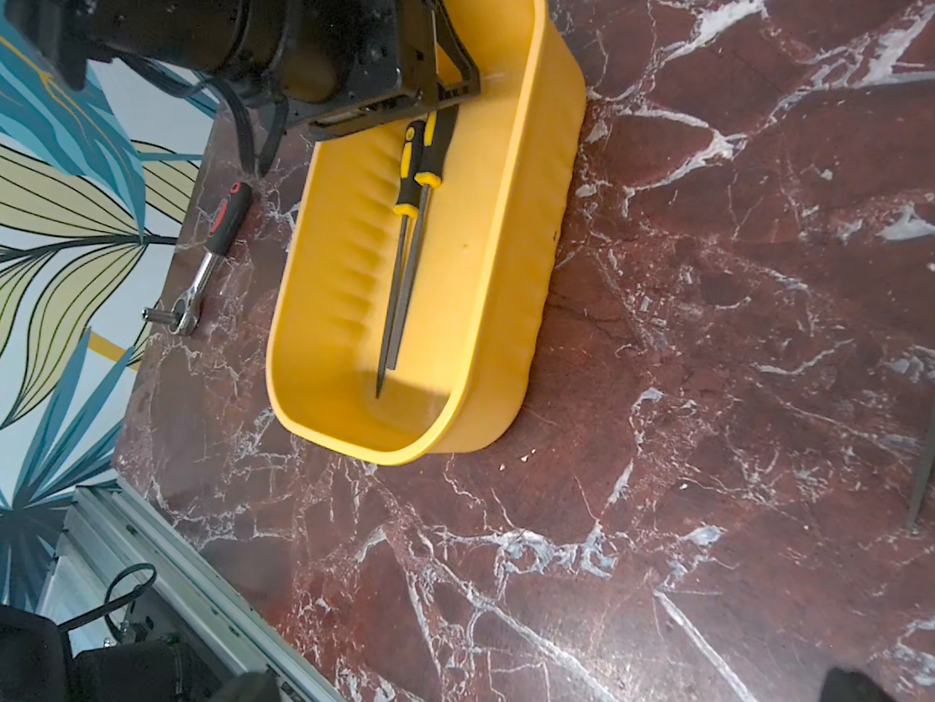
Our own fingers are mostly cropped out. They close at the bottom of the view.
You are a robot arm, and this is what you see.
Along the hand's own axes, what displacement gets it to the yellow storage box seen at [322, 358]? left by 147 mm, down by 64 mm, forward by 266 mm
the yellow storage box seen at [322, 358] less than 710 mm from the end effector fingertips yes
